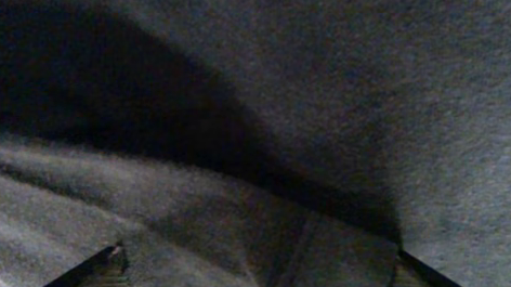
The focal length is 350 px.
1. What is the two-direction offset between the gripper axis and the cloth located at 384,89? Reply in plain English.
Correction is 32 mm right and 47 mm up.
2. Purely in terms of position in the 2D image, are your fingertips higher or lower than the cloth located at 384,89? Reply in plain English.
The fingertips are lower in the 2D image.
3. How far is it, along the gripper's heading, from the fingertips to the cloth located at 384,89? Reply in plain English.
About 10 mm.
